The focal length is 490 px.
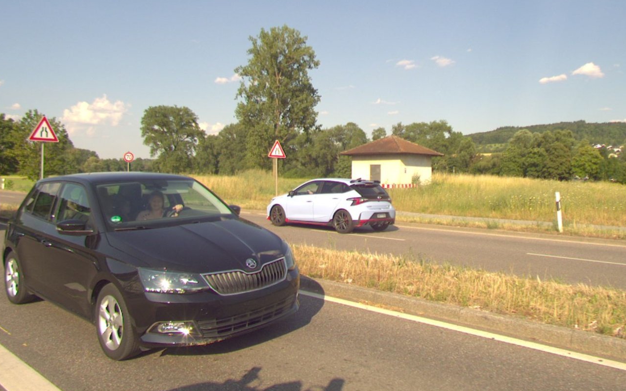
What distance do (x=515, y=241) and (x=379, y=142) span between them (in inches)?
1143

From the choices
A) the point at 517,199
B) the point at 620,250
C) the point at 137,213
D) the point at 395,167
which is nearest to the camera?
the point at 137,213

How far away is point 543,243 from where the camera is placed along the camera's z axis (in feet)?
38.5

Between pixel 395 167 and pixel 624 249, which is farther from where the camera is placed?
pixel 395 167

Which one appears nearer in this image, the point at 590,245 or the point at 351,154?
the point at 590,245

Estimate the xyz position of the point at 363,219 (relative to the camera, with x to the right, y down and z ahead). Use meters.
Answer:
(1.30, 0.58, 12.28)

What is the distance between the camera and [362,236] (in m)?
12.5

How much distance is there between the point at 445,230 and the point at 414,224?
120 inches

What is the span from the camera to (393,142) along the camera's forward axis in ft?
130

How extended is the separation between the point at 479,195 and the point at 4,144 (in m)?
54.8

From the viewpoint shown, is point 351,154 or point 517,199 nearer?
point 517,199

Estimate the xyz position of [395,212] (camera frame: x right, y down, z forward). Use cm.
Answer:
(200, 40, 1172)

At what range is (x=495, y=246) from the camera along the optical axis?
1090cm

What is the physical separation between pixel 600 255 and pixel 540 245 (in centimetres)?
192

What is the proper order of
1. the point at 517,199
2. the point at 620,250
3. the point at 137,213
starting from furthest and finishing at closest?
the point at 517,199 > the point at 620,250 > the point at 137,213

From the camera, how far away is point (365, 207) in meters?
12.2

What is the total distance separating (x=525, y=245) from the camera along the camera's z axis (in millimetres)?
11281

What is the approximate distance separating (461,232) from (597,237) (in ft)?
11.8

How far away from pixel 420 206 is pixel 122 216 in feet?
27.2

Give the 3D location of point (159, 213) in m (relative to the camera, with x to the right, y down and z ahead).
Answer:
(-1.91, 0.22, 6.25)

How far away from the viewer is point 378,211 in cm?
1194

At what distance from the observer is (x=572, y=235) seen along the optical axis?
1239cm

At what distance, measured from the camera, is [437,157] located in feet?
132
